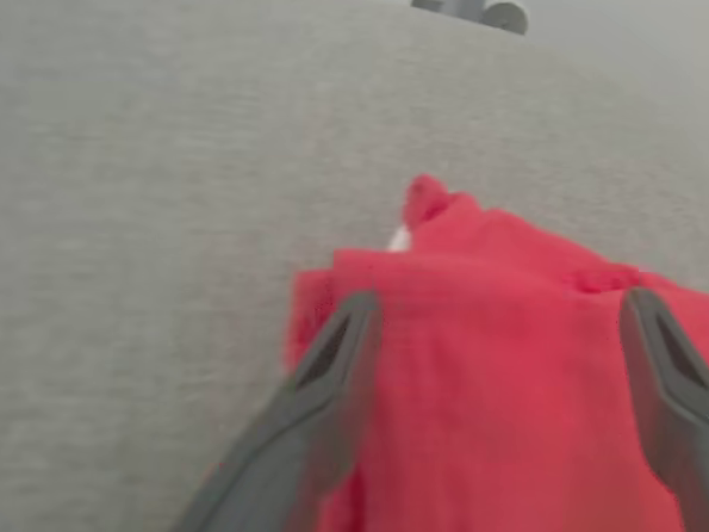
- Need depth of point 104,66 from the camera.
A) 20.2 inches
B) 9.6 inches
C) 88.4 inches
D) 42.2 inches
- B)
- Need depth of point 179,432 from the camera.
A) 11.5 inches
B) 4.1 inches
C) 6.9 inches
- C)
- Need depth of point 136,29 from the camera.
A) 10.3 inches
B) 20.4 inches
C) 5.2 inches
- A)
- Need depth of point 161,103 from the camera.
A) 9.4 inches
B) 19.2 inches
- A)
